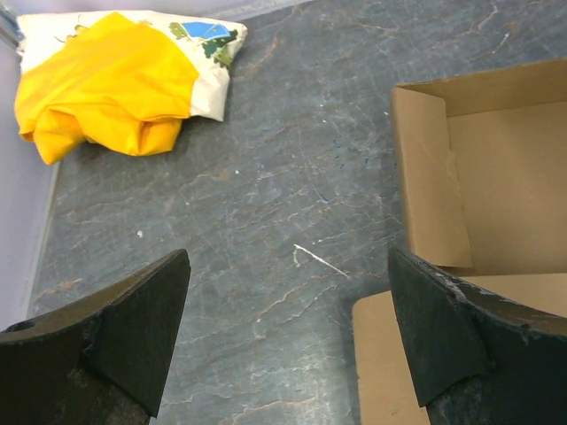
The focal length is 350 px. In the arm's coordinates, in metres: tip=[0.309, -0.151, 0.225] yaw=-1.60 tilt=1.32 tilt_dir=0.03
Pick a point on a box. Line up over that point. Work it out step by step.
Box: pixel (481, 136)
Going straight down, the gripper lands at: (334, 319)
Offset right in the picture ≈ 0.169 m
Offset up in the picture ≈ 0.176 m
Picture right, in the arm's axes = (cos(yaw), sin(yaw)) = (cos(-1.60), sin(-1.60)) = (-0.029, -1.000)
Picture up, in the arm's axes = (-sin(yaw), cos(yaw)) = (1.000, -0.029)
Move = offset right × picture right + offset up × picture up = 0.169 × (-0.029, -1.000) + 0.176 × (1.000, -0.029) = (0.171, -0.174) m
Target = tip + move = (0.309, -0.151) + (0.171, -0.174) = (0.480, -0.325) m
Length of the move = √(0.171² + (-0.174)²) = 0.244 m
Lined up before the move (within 0.02 m)? 0.244 ≥ 0.02, so no
